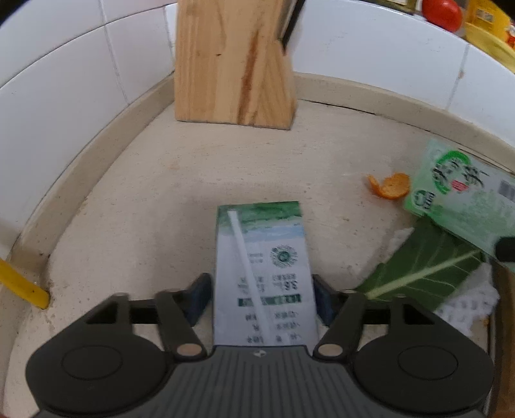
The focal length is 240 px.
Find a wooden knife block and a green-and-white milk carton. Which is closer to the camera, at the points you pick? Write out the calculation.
Wooden knife block: pixel (232, 64), depth ≈ 21.6 cm
Green-and-white milk carton: pixel (264, 273), depth ≈ 12.3 cm
Comparison: 12.3 < 21.6
Closer to the camera: green-and-white milk carton
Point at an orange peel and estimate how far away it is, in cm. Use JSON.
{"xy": [391, 186], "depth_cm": 19.9}
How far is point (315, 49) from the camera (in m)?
0.263
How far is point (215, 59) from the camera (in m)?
0.213
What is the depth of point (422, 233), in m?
0.141
